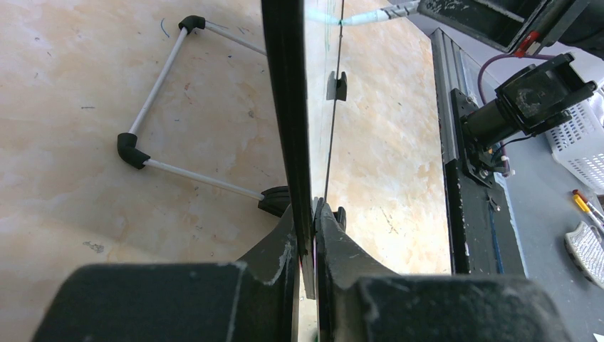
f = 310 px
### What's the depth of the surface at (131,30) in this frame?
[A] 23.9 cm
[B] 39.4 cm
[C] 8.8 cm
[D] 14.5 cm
A

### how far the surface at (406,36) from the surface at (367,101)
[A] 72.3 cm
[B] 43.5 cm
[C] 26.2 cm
C

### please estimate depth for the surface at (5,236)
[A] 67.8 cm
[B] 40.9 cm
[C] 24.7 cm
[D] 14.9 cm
D

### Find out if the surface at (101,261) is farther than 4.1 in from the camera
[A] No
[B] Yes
B

